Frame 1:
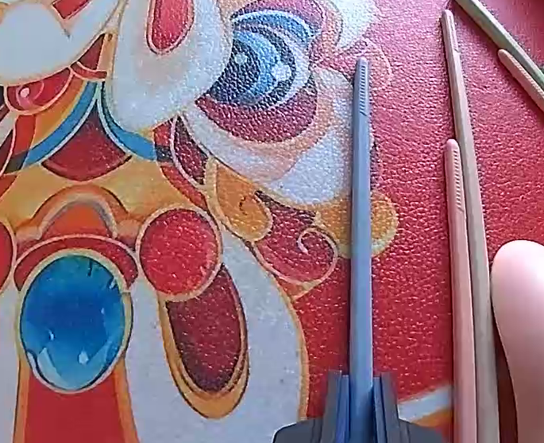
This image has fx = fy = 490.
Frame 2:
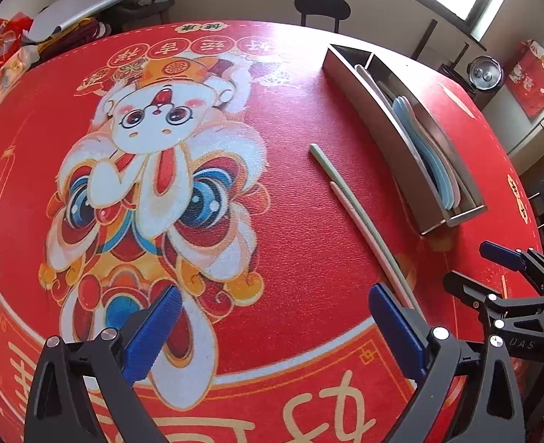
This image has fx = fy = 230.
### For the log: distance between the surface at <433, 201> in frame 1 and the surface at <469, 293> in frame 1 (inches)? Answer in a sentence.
The surface at <433, 201> in frame 1 and the surface at <469, 293> in frame 1 sit about 1.3 in from each other.

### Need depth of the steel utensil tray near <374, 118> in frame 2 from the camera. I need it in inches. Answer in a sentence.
The range from the camera to the steel utensil tray near <374, 118> in frame 2 is 8.5 in.

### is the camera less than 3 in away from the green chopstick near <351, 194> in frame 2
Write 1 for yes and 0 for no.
0

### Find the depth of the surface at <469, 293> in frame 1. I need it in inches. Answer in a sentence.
The distance between the lens and the surface at <469, 293> in frame 1 is 5.4 in.

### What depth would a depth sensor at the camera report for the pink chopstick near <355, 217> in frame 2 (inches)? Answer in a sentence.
The z-distance from the camera to the pink chopstick near <355, 217> in frame 2 is 7.1 in.

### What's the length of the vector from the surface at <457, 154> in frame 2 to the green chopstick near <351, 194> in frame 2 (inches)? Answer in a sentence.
The direct distance between the surface at <457, 154> in frame 2 and the green chopstick near <351, 194> in frame 2 works out to 6.0 in.

